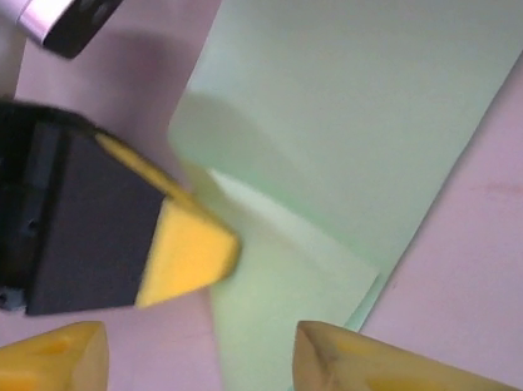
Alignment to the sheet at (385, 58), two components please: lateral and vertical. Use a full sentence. Centering the claw on the sheet at (385, 58) means moving it 55 millimeters to the right and 36 millimeters up.
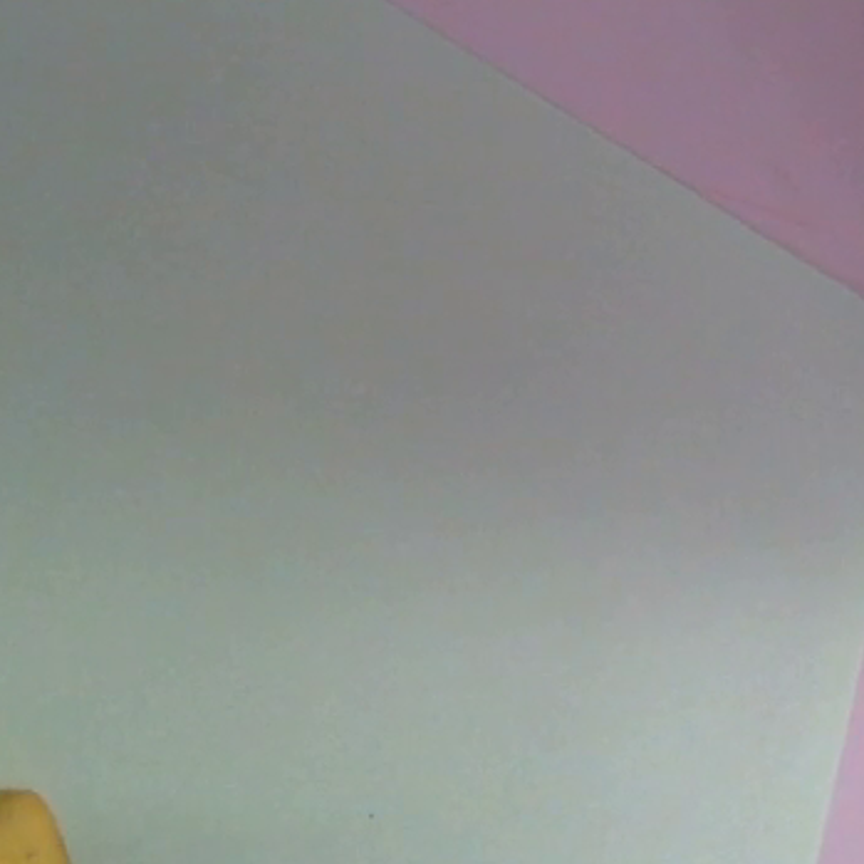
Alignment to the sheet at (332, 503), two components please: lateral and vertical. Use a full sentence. Centering the claw on the sheet at (332, 503) means moving it 21 millimeters to the left and 23 millimeters up.
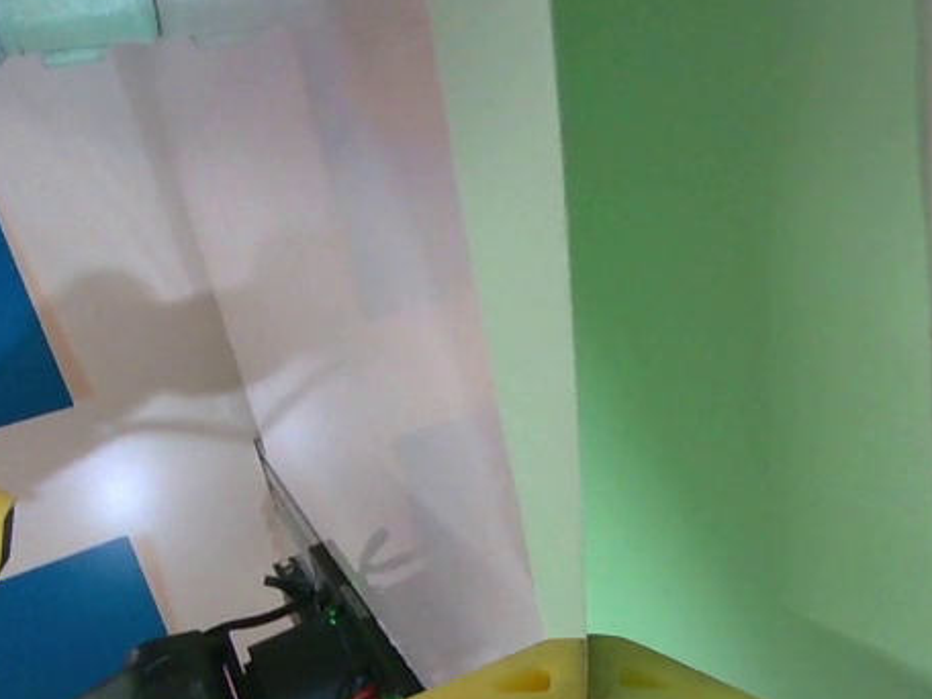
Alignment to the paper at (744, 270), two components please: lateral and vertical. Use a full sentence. Centering the claw on the paper at (744, 270) means moving it 19 millimeters to the right and 42 millimeters up.
